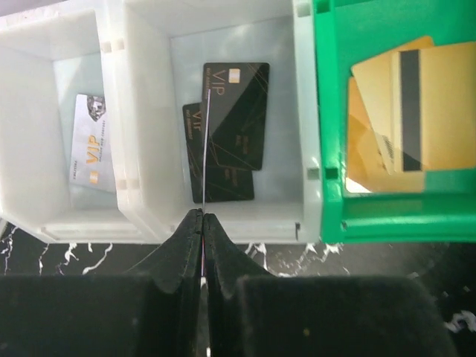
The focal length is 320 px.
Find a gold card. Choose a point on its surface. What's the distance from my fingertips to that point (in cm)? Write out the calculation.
Where the fingertips would meet: pixel (201, 219), depth ≈ 14.9 cm
Gold card: pixel (434, 72), depth ≈ 22.1 cm
Forward = object depth - fingertip depth = 22.1 - 14.9 = 7.2 cm
Right of the fingertips ≈ 16.1 cm
Down from the fingertips ≈ -9.3 cm
Total distance = √(forward² + right² + down²) = √(7.2² + 16.1² + (-9.3)²) = 19.9 cm
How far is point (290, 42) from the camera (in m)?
0.244
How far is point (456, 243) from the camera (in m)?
0.235
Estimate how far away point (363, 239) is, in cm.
21.5
